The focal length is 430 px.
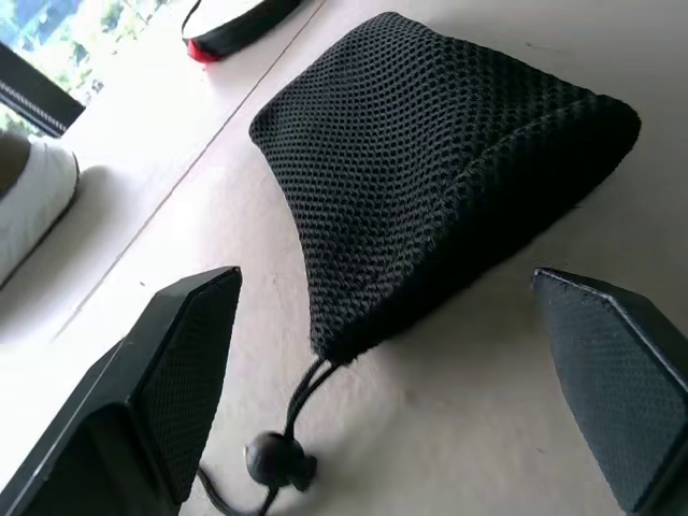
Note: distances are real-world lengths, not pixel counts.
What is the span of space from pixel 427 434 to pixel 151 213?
0.720 feet

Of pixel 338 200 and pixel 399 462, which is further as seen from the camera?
pixel 338 200

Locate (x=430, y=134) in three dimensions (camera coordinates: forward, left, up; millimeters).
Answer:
(134, -27, 40)

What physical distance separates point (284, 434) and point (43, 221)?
329mm

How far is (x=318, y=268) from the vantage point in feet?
0.438

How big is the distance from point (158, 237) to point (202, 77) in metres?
0.159

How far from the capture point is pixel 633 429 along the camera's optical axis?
0.065 m

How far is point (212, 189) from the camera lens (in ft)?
0.794

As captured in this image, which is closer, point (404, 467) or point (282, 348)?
point (404, 467)

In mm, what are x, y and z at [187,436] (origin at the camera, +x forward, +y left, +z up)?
(70, 25, -28)

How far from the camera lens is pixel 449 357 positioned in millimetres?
110

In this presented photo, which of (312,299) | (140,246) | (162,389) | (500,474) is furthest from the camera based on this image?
(140,246)

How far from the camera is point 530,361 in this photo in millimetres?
99

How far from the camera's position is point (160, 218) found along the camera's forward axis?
256mm

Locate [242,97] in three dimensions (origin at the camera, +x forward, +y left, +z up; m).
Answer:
(0.276, 0.064, 0.107)

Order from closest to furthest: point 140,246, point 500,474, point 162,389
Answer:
point 162,389, point 500,474, point 140,246

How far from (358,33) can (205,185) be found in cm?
11.6

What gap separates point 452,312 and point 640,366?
0.177ft

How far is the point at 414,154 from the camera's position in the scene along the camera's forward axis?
5.35 inches

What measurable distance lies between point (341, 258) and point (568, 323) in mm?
64

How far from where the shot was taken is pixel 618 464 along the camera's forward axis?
0.069 metres

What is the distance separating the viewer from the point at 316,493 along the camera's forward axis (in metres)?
0.110

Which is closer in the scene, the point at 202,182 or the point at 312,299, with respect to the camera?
the point at 312,299
